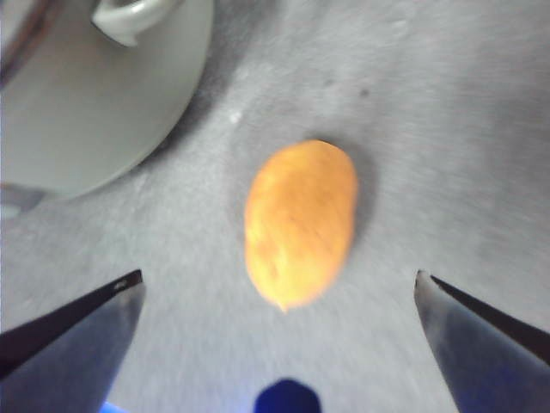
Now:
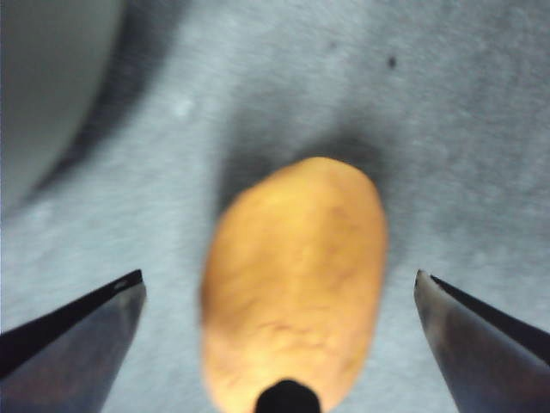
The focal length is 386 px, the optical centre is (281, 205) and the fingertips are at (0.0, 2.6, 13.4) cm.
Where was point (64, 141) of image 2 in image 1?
[160, 137]
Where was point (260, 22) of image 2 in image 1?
[286, 68]
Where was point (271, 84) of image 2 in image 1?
[291, 104]
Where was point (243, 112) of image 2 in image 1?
[272, 120]
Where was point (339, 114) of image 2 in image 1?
[331, 123]
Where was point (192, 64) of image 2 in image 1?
[243, 92]
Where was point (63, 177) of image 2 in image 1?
[156, 159]
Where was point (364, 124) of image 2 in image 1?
[347, 129]
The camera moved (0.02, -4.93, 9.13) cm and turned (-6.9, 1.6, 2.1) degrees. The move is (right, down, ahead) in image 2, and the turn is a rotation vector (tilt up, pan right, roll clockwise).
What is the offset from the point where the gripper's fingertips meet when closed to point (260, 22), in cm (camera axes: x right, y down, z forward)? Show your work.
Same point in image 1: (286, 68)
Lens distortion: small
Corrected for the turn = (286, 68) rotated by (6.9, -1.6, -2.1) degrees = (269, 13)
Shift in x = 269 - 260 = 9 px, too small to triangulate
Estimated depth ≈ 15.9 cm
Right of the camera = (x - centre x) · depth / focal length = (260 - 281) · 15.9 / 386 = -0.9 cm
Down from the camera = (y - centre y) · depth / focal length = (22 - 205) · 15.9 / 386 = -7.5 cm
From the fingertips = (right, down, depth) - fingertips = (-0.9, -7.5, 15.9) - (0.0, 2.6, 13.4) = (-0.9, -10.1, 2.5) cm
Between the fingers? no
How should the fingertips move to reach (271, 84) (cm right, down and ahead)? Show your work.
Same point in image 1: (291, 104)
Lens distortion: small
Corrected for the turn = (291, 104) rotated by (6.9, -1.6, -2.1) degrees = (276, 52)
Shift in y = 52 - 84 = -32 px
Pixels from centre = 52 - 205 = -153 px
Depth = (focal length · move down - pixels from centre · move ahead) / shift = (386 · (-4.93) - (-153) · 9.13) / (-32) = (-1902.98 - (-1396.89)) / (-32) = -506.09 / (-32) = 15.8 cm
Right of the camera = (x - centre x) · depth / focal length = (271 - 281) · 15.8 / 386 = -0.4 cm
Down from the camera = (y - centre y) · depth / focal length = (84 - 205) · 15.8 / 386 = -5.0 cm
From the fingertips = (right, down, depth) - fingertips = (-0.4, -5.0, 15.8) - (0.0, 2.6, 13.4) = (-0.4, -7.6, 2.4) cm
Between the fingers? no
